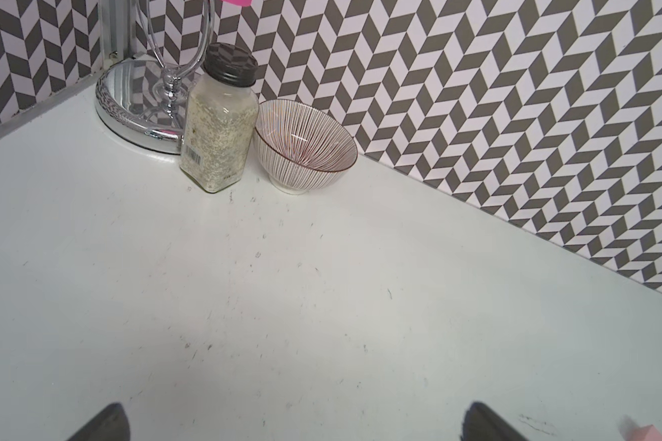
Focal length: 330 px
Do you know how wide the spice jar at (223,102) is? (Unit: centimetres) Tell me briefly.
Around 5.8cm, I'd say.
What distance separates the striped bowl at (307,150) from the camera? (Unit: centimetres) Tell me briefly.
Its depth is about 39.4cm.
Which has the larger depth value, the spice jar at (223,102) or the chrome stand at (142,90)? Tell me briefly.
The chrome stand, by depth.
